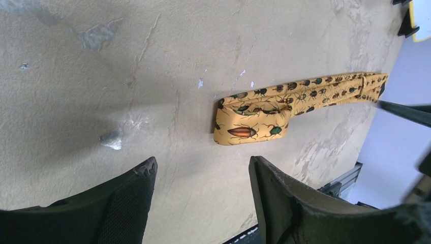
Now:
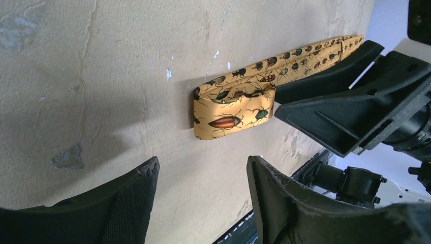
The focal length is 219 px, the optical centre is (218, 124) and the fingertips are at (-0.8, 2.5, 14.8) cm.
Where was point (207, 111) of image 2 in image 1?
[228, 119]
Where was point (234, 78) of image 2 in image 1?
[255, 95]
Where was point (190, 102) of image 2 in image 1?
[214, 110]
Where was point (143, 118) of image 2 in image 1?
[173, 117]
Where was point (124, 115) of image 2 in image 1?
[160, 111]
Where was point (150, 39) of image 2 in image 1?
[191, 53]
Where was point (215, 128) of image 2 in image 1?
[232, 135]
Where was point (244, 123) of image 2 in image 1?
[258, 135]
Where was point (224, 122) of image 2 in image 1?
[241, 132]
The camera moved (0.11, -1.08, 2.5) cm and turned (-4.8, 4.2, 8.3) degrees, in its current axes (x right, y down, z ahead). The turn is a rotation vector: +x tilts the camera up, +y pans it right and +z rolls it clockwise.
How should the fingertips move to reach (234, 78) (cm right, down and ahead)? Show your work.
In image 1: (255, 95)
Lens distortion: small
With the camera's turn undone = (255, 95) rotated by (4.8, -4.2, -8.3) degrees = (233, 73)
Disparity in y = 73 - 78 = -5 px, too small to triangulate
Depth ≈ 21.2 cm
Right of the camera = (x - centre x) × depth / focal length = (234 - 218) × 21.2 / 219 = 1.5 cm
Down from the camera = (y - centre y) × depth / focal length = (78 - 124) × 21.2 / 219 = -4.5 cm
Offset = (right, down, depth) - fingertips = (1.5, -4.5, 21.2) - (-0.8, 2.5, 14.8) = (2.3, -7.0, 6.4) cm
Between the fingers? no
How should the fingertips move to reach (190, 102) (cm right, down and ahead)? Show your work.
In image 1: (214, 110)
Lens distortion: small
With the camera's turn undone = (214, 110) rotated by (4.8, -4.2, -8.3) degrees = (194, 93)
Disparity in y = 93 - 102 = -9 px, too small to triangulate
Depth ≈ 18.9 cm
Right of the camera = (x - centre x) × depth / focal length = (190 - 218) × 18.9 / 219 = -2.4 cm
Down from the camera = (y - centre y) × depth / focal length = (102 - 124) × 18.9 / 219 = -1.9 cm
Offset = (right, down, depth) - fingertips = (-2.4, -1.9, 18.9) - (-0.8, 2.5, 14.8) = (-1.6, -4.4, 4.1) cm
Between the fingers? no
